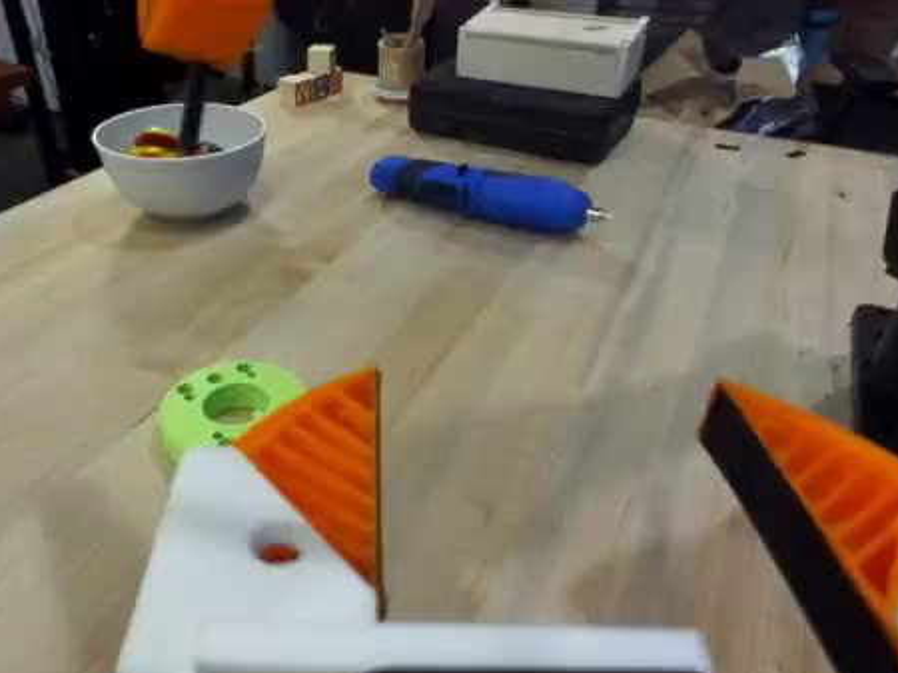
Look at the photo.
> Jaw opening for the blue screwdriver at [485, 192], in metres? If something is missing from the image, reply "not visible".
0.045 m
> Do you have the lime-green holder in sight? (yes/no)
yes
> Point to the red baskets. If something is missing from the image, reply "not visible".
not visible
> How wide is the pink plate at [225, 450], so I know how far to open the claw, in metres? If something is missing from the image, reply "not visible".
not visible
